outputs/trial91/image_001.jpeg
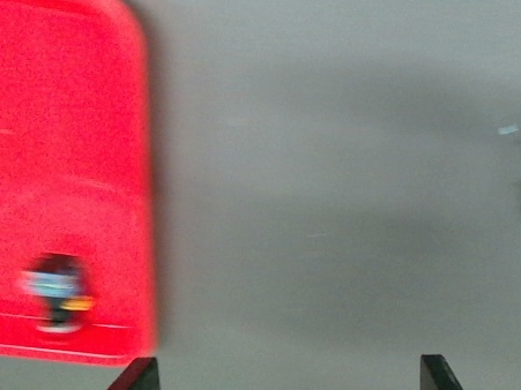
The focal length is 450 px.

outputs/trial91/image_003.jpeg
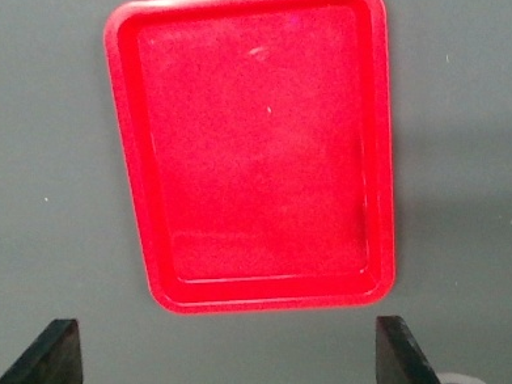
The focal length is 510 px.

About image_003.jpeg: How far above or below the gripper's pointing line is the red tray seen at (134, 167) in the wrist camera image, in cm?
2.2 up

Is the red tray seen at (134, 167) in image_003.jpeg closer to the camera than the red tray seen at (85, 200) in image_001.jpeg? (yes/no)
No

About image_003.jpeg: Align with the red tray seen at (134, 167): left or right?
left

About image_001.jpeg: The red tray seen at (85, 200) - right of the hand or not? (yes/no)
No

